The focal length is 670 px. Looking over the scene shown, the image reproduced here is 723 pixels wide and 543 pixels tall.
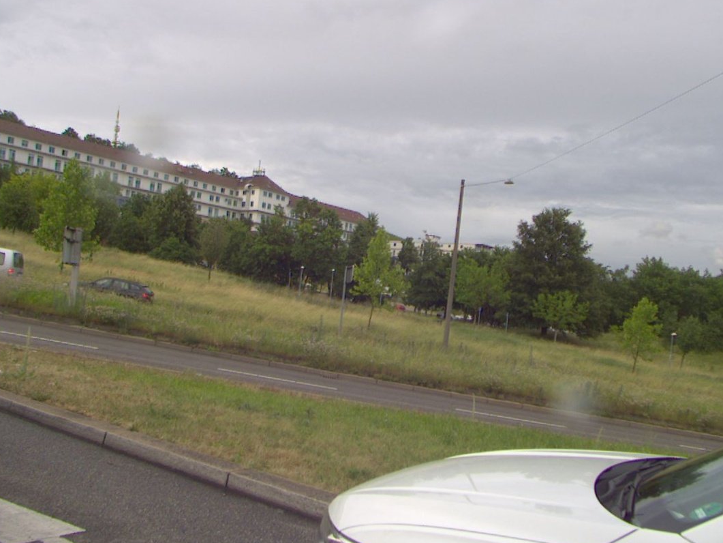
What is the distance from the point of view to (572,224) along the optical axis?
79.8 meters

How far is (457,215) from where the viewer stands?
42994 millimetres

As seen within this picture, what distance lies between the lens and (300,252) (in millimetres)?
79201

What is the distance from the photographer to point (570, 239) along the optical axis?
7635 cm

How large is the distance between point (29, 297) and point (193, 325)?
17.1 feet

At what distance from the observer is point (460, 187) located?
43137mm

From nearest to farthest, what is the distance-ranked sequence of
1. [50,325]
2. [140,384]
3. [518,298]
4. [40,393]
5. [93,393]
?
[40,393] < [93,393] < [140,384] < [50,325] < [518,298]

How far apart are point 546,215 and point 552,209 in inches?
72.6

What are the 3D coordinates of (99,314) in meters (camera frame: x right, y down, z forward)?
(-8.02, 1.28, 20.51)

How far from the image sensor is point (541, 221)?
77782 millimetres

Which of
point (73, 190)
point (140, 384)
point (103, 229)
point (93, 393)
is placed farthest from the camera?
point (103, 229)

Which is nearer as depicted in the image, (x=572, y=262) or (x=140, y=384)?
(x=140, y=384)

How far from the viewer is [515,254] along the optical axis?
258 ft

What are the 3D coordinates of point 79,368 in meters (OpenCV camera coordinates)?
(-4.70, 1.56, 11.10)

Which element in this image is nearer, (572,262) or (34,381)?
(34,381)

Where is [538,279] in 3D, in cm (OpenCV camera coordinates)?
(1959, 84, 7452)

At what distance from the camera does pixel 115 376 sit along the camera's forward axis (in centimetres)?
1086

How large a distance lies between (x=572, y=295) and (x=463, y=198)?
98.3ft

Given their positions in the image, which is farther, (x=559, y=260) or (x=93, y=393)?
(x=559, y=260)

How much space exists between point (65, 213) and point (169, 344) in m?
27.4

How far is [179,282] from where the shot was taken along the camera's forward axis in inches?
2138

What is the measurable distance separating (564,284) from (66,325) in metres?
62.7

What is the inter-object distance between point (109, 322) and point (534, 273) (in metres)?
62.4
